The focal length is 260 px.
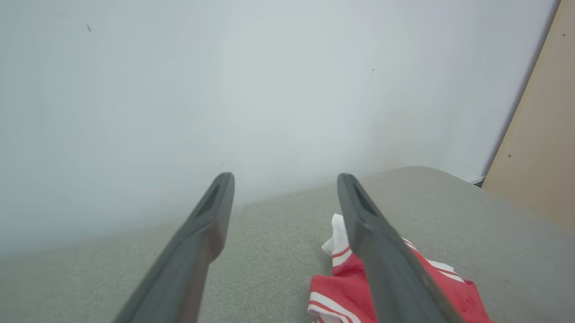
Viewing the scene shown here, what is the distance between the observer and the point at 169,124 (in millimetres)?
457

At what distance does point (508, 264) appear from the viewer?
0.341m

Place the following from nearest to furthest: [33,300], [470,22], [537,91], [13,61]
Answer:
[33,300] → [13,61] → [470,22] → [537,91]

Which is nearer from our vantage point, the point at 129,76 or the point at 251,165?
the point at 129,76

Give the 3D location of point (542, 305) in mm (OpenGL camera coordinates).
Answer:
(297, -168, -284)

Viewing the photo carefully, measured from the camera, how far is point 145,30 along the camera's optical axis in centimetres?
39.0

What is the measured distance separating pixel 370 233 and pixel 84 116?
1.547 ft

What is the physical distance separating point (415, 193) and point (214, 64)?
452 millimetres

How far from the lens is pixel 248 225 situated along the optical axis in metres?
0.357

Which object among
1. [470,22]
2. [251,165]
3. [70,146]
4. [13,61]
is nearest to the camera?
[13,61]

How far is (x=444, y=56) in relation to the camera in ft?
2.386

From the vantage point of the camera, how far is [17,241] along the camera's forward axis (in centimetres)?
39.0

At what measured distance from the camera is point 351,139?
2.302 ft

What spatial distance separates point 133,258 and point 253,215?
166 millimetres

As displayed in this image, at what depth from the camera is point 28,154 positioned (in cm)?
36.3

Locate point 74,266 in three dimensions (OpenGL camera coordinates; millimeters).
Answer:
(-231, -114, -255)

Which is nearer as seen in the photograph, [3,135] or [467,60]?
[3,135]

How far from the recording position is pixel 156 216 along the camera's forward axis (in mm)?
502

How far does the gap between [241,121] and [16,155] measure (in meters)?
0.367

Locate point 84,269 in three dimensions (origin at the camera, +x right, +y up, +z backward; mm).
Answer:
(-216, -115, -252)

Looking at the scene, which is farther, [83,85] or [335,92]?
[335,92]

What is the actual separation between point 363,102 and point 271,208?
41.6 cm

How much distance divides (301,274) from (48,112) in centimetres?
43.3
